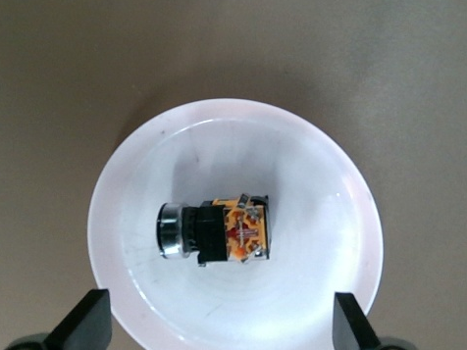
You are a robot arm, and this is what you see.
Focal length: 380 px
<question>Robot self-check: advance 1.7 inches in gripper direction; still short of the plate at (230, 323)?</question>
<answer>yes</answer>
